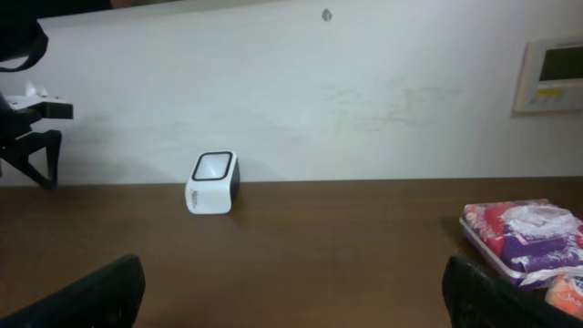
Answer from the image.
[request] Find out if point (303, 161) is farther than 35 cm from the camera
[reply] yep
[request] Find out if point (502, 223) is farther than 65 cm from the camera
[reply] nope
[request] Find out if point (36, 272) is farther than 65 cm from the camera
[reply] nope
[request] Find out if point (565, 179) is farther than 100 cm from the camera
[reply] nope
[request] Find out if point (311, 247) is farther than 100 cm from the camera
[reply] nope
